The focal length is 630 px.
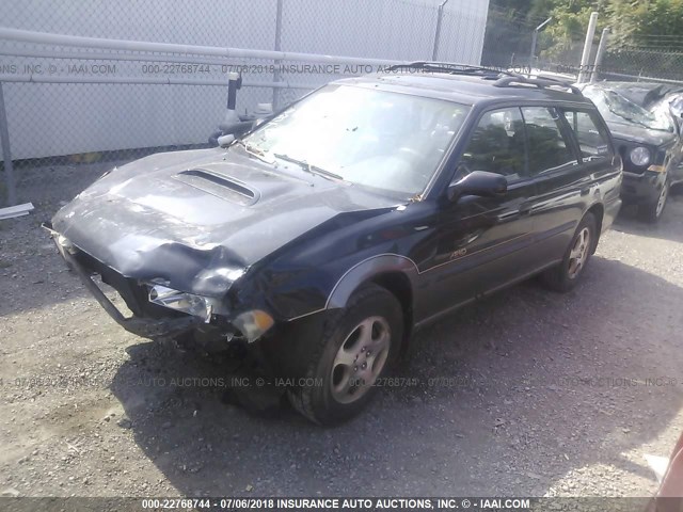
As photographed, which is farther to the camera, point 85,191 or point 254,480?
point 85,191

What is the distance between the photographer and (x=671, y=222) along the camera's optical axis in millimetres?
8797

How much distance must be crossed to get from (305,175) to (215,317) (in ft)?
4.35

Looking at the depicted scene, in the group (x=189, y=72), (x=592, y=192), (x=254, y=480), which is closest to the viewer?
(x=254, y=480)

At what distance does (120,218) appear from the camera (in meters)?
3.14

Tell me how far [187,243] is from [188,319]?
362mm

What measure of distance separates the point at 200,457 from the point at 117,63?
6.11m

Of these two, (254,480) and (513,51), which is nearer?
(254,480)

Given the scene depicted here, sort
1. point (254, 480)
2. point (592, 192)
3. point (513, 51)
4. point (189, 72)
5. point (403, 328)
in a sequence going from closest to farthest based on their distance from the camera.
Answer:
point (254, 480)
point (403, 328)
point (592, 192)
point (189, 72)
point (513, 51)

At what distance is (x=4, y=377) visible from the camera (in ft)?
11.3

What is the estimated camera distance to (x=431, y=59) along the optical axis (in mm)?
11578

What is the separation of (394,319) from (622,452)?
1469 mm

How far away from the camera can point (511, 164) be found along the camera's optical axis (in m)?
4.25

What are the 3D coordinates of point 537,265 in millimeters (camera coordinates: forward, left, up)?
(4820, -1508, -70)

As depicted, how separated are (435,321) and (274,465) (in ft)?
4.51

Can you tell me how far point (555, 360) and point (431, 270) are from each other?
1.45 metres

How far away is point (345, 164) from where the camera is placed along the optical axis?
3805 mm

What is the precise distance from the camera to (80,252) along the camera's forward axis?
3.17m

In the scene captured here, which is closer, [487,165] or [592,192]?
[487,165]

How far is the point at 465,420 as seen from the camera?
355 centimetres

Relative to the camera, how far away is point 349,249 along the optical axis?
3043 millimetres

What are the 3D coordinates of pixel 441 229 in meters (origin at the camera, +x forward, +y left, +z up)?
(3.57, -0.57, 0.15)

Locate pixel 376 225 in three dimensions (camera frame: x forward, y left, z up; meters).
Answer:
(3.21, -0.18, 0.16)
